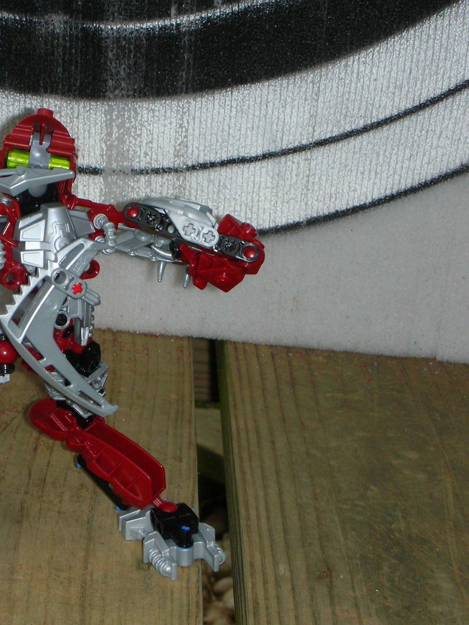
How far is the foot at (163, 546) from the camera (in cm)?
76.1
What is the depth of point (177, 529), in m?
0.75
